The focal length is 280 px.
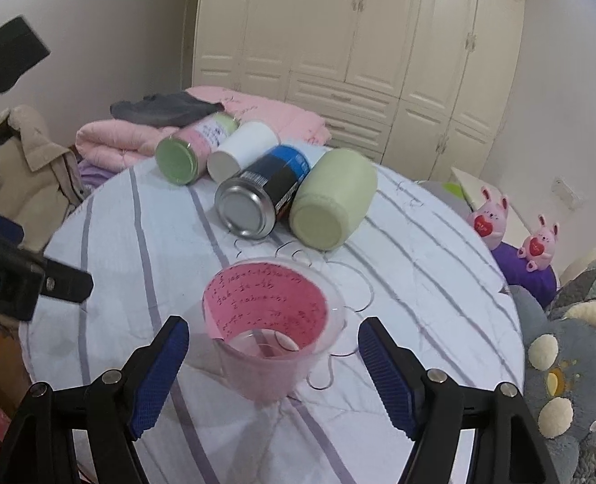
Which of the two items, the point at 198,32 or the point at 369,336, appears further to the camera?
the point at 198,32

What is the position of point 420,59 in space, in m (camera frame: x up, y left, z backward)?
(1.239, -0.869, -1.472)

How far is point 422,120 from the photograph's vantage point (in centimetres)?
173.2

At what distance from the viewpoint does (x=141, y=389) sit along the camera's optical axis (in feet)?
0.21

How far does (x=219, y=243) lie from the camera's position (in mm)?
256

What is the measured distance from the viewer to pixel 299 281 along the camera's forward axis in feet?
0.51

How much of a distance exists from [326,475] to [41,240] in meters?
0.87

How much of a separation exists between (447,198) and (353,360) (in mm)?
1206

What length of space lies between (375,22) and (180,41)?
263.8 cm

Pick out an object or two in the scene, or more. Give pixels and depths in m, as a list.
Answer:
- white paper cup (240, 152): 0.315 m
- pale green cup (331, 207): 0.243 m
- white wardrobe (367, 53): 1.553 m
- round table (435, 301): 0.245 m

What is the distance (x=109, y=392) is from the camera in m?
0.06

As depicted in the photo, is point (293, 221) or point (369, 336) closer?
point (369, 336)

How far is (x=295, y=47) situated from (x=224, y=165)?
1855mm

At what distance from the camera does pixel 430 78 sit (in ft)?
5.03

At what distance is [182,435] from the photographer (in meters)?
0.12

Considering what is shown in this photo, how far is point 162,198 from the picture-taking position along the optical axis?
0.977 ft

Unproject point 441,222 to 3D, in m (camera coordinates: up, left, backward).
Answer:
(0.029, -0.211, -0.370)
